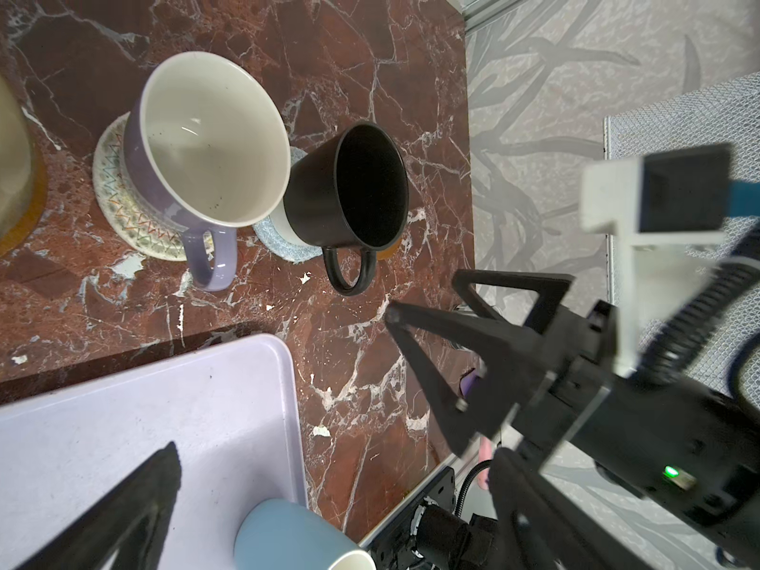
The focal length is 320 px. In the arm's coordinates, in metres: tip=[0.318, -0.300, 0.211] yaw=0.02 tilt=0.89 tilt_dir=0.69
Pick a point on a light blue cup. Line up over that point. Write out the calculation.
Light blue cup: at (285, 539)
Spot straight below the gripper: (154, 367)
Gap right in the image ≈ 0.081 m
Gap up in the image ≈ -0.130 m
Image right, in the arm's axes = (cos(yaw), sin(yaw)) = (cos(0.02), sin(0.02)) = (1.000, 0.020)
Image up, in the arm's axes = (-sin(yaw), cos(yaw)) = (-0.020, 1.000)
Move = gap right × image right + gap up × image up = 0.081 × (1.000, 0.020) + (-0.130) × (-0.020, 1.000) = (0.084, -0.128) m
New position = tip + move = (0.318, -0.300) + (0.084, -0.128) = (0.402, -0.428) m
Length of the move = √(0.084² + (-0.128)²) = 0.153 m
Lined up already (within 0.02 m)? 0.153 ≥ 0.02, so no
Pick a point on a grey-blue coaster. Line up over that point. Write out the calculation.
Grey-blue coaster: at (292, 252)
Spot straight below the gripper: (154, 367)
Gap right in the image ≈ 0.124 m
Gap up in the image ≈ 0.087 m
Image right, in the arm's axes = (cos(yaw), sin(yaw)) = (cos(0.02), sin(0.02)) = (1.000, 0.020)
Image up, in the arm's axes = (-sin(yaw), cos(yaw)) = (-0.020, 1.000)
Move = gap right × image right + gap up × image up = 0.124 × (1.000, 0.020) + 0.087 × (-0.020, 1.000) = (0.122, 0.089) m
New position = tip + move = (0.318, -0.300) + (0.122, 0.089) = (0.440, -0.211) m
Length of the move = √(0.122² + 0.089²) = 0.151 m
Lined up already (within 0.02 m)? 0.151 ≥ 0.02, so no
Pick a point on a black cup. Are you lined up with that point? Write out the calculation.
Black cup: at (336, 222)
Spot straight below the gripper: (154, 367)
Gap right in the image ≈ 0.093 m
Gap up in the image ≈ 0.095 m
Image right, in the arm's axes = (cos(yaw), sin(yaw)) = (cos(0.02), sin(0.02)) = (1.000, 0.020)
Image up, in the arm's axes = (-sin(yaw), cos(yaw)) = (-0.020, 1.000)
Move = gap right × image right + gap up × image up = 0.093 × (1.000, 0.020) + 0.095 × (-0.020, 1.000) = (0.091, 0.097) m
New position = tip + move = (0.318, -0.300) + (0.091, 0.097) = (0.409, -0.203) m
Length of the move = √(0.091² + 0.097²) = 0.133 m
Lined up (within 0.02 m)? 0.133 ≥ 0.02, so no
